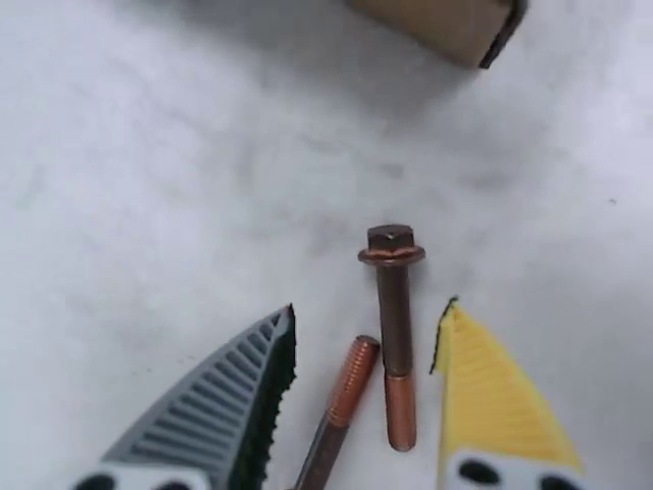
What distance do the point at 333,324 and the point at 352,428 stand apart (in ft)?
0.119

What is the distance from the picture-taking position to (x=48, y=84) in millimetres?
164

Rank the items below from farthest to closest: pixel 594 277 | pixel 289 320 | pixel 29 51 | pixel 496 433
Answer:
pixel 29 51, pixel 594 277, pixel 289 320, pixel 496 433

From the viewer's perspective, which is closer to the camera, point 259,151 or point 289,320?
point 289,320

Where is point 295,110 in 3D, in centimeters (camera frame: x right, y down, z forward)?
(-1.1, -4.5, 15.2)

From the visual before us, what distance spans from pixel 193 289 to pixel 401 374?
0.252ft

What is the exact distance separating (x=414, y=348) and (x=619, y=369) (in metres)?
0.062

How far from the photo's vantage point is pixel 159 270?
16.3cm

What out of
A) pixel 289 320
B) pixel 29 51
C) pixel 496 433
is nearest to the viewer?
pixel 496 433

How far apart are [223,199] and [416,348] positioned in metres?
0.082

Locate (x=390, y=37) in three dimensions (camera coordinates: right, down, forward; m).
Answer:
(0.019, -0.065, 0.144)

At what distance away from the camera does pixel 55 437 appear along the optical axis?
176 mm

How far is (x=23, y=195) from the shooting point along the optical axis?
169mm

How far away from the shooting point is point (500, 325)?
147mm

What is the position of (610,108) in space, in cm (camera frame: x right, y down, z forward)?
(8.4, -4.1, 13.8)

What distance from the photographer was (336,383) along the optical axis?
6.12 inches

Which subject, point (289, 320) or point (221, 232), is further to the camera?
point (221, 232)

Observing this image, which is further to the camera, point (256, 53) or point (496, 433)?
point (256, 53)

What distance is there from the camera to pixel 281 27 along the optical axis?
0.492 ft

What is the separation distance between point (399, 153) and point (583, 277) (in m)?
0.068

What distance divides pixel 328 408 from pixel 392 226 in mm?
65

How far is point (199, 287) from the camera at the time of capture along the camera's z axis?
162 millimetres

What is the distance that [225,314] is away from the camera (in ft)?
0.529
